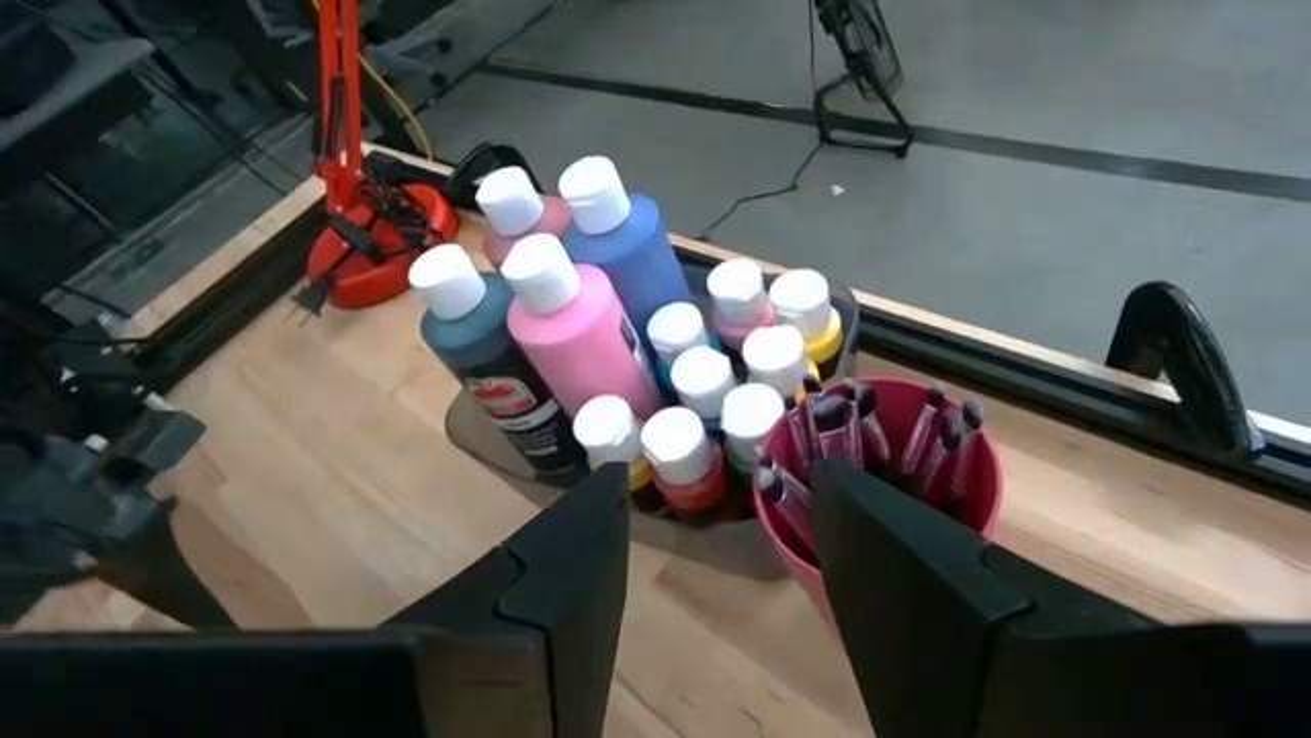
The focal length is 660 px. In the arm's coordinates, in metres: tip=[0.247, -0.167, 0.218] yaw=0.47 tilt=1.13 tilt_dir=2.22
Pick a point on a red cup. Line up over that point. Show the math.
Red cup: at (904, 392)
Where the gripper would land: below the image
Error right in the image ≈ 0.039 m
Error up in the image ≈ 0.091 m
Image right, in the arm's axes = (cos(yaw), sin(yaw)) = (cos(0.47), sin(0.47)) = (0.892, 0.453)
Image up, in the arm's axes = (-sin(yaw), cos(yaw)) = (-0.453, 0.892)
Move = error right × image right + error up × image up = 0.039 × (0.892, 0.453) + 0.091 × (-0.453, 0.892) = (-0.006, 0.099) m
Goal = tip + move = (0.247, -0.167) + (-0.006, 0.099) = (0.241, -0.068) m
Length of the move = √((-0.006)² + 0.099²) = 0.099 m
Lined up before the move (within 0.02 m)? 0.099 ≥ 0.02, so no
